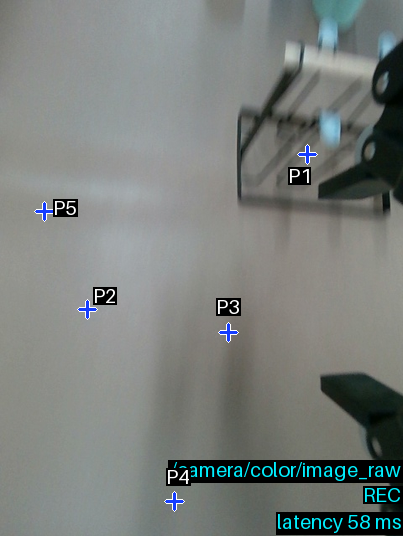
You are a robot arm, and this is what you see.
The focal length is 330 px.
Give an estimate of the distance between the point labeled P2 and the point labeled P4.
about 0.235 m
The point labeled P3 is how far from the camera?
about 0.401 m
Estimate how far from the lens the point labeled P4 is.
about 0.356 m
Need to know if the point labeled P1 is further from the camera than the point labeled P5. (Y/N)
Y
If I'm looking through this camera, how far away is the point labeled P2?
about 0.371 m
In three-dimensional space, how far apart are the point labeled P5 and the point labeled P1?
about 0.360 m
